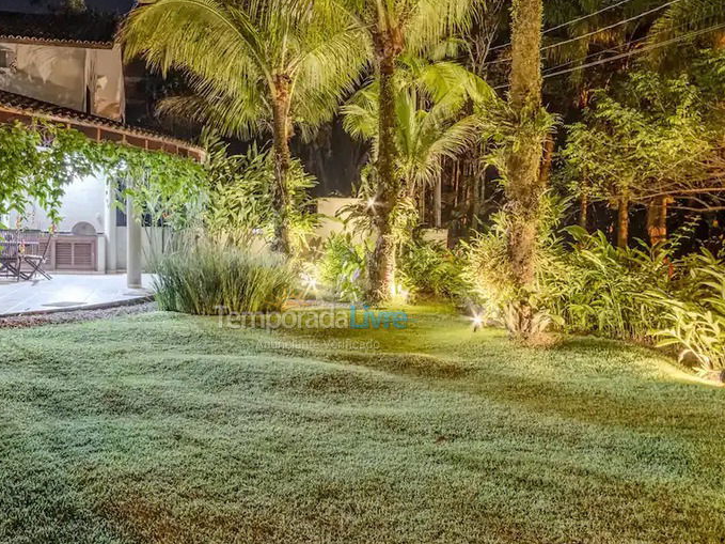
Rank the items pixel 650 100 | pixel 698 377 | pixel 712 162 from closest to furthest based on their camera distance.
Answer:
pixel 698 377 < pixel 712 162 < pixel 650 100

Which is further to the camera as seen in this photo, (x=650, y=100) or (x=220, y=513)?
(x=650, y=100)

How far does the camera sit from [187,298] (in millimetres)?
9523

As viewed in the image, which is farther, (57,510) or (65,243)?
(65,243)

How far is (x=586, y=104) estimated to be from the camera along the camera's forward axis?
71.3 feet

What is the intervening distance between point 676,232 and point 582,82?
43.4 feet

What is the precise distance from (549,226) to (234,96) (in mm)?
7483

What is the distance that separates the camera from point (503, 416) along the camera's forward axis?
5191 mm

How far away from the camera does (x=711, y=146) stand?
8.54 meters

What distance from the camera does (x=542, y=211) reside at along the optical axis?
823 cm

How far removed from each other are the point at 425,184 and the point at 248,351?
12933mm

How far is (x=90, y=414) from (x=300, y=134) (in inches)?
761

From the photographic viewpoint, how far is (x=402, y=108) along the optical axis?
1308cm

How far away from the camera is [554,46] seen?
2076 centimetres

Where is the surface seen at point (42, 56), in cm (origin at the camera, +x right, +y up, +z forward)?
(-734, 494, 1531)

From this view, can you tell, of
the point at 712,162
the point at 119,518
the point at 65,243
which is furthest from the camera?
the point at 65,243

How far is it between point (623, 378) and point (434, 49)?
35.5 feet

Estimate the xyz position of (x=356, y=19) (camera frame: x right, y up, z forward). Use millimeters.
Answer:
(-110, 3671, 10046)

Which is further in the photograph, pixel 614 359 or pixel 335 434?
pixel 614 359

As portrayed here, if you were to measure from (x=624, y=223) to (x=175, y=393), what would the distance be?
27.6ft

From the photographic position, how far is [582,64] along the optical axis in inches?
822

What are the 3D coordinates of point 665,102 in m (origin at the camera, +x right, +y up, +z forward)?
(4.40, 2.48, 10.40)

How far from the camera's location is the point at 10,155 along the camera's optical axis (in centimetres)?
725
